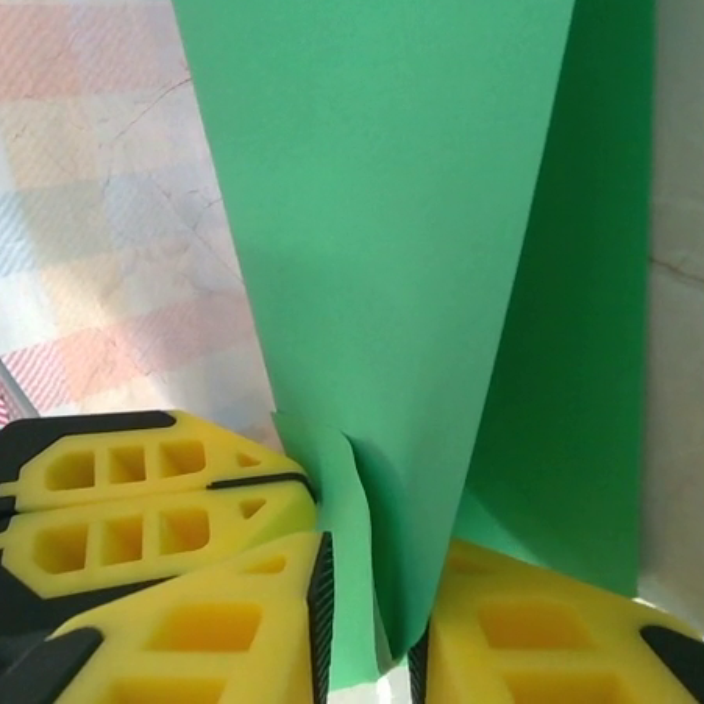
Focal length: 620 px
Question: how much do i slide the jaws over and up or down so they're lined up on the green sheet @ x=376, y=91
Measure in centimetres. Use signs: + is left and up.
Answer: (-0.1, 6.4)

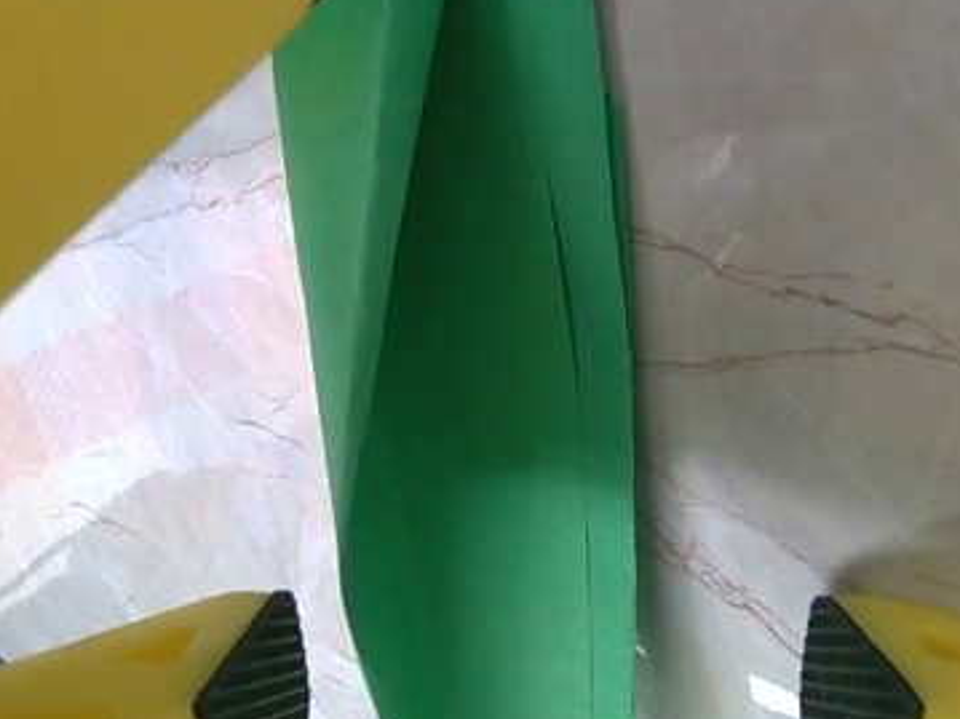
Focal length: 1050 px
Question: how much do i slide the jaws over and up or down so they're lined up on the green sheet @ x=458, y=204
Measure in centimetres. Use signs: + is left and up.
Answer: (0.9, 3.2)

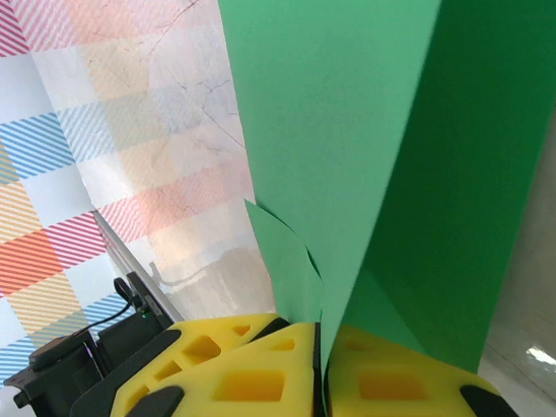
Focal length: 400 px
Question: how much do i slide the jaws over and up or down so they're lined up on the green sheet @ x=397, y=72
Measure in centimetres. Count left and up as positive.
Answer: (-1.3, 6.0)

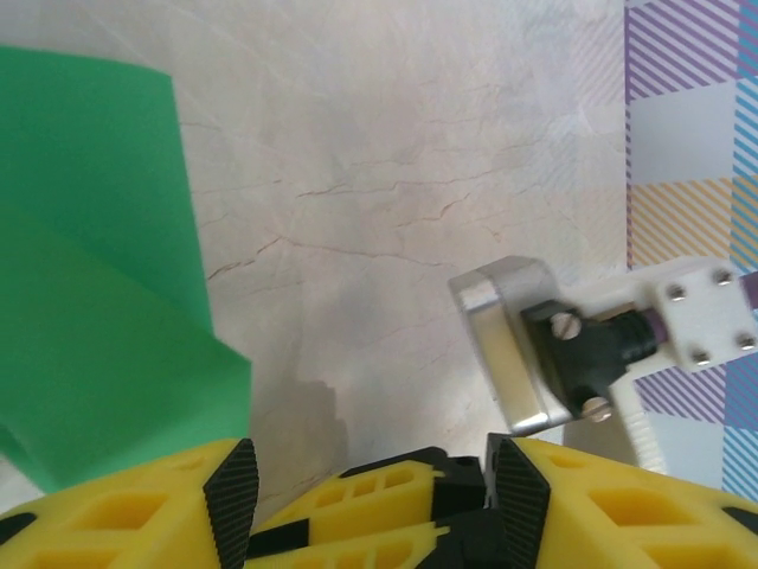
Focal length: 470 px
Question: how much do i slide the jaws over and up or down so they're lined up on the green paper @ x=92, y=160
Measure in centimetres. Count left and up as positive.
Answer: (6.6, 5.2)

